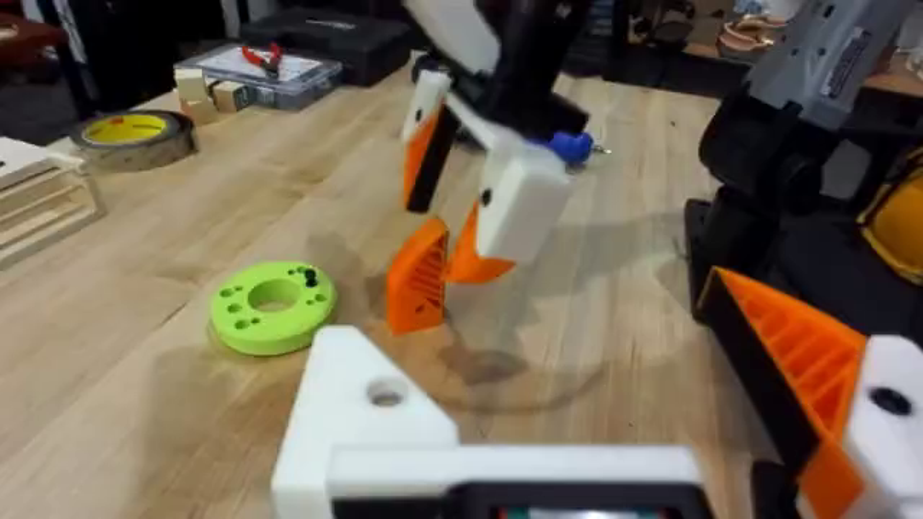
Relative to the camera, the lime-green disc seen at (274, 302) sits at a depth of 0.405 metres.
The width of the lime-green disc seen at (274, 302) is 0.084 metres.
